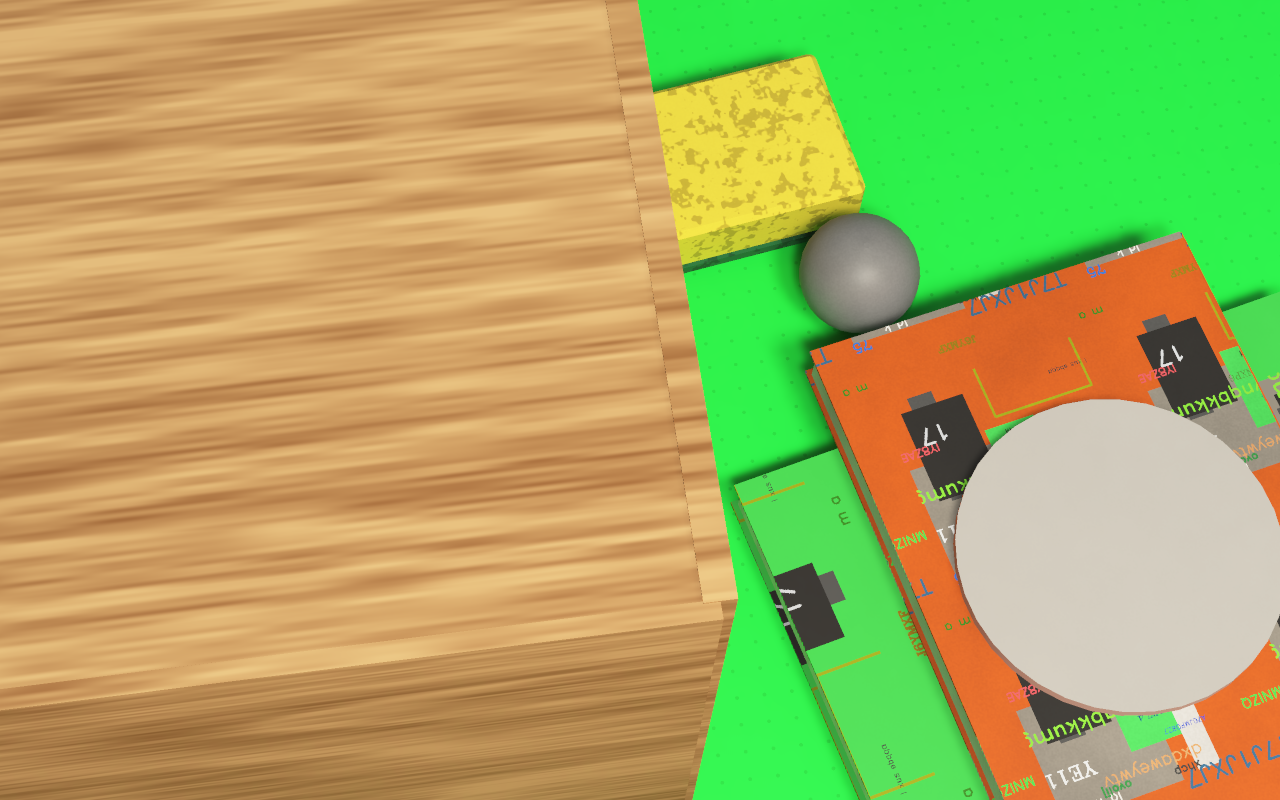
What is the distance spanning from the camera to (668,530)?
45.9 cm

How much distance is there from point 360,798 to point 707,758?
0.781ft

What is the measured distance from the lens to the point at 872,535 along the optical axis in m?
0.769

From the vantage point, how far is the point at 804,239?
0.825 metres

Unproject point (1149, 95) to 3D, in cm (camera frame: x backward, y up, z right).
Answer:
(-85.7, 10.7, 18.0)

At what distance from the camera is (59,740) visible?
46.2 centimetres

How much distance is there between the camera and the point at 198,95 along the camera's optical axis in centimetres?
49.3

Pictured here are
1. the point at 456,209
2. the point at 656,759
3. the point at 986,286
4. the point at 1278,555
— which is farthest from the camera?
the point at 986,286

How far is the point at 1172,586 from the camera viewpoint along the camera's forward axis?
745 millimetres

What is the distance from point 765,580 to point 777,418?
0.188ft

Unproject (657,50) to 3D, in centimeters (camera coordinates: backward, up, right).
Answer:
(-85.7, 12.3, 0.6)

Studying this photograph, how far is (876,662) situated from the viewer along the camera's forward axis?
0.752 metres

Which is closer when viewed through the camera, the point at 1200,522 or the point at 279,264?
the point at 279,264

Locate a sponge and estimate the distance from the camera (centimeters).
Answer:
(754, 161), 80.7 centimeters

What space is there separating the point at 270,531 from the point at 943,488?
34.5 centimetres

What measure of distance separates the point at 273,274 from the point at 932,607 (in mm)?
323

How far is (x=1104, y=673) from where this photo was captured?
2.404 feet

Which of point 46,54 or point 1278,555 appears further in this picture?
point 1278,555
